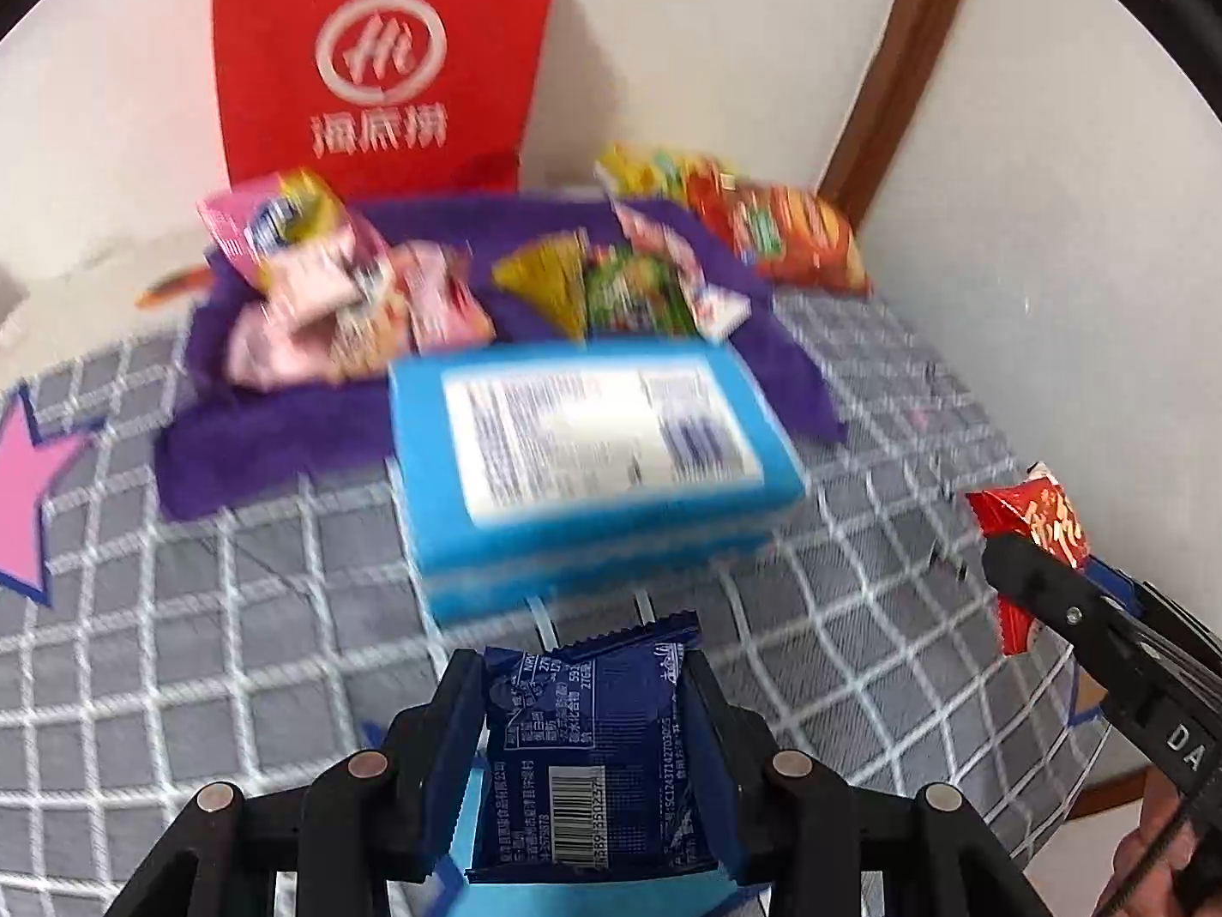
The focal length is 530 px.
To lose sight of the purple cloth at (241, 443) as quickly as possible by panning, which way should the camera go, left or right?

Right

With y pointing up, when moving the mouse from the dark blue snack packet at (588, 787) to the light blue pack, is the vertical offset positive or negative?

Positive

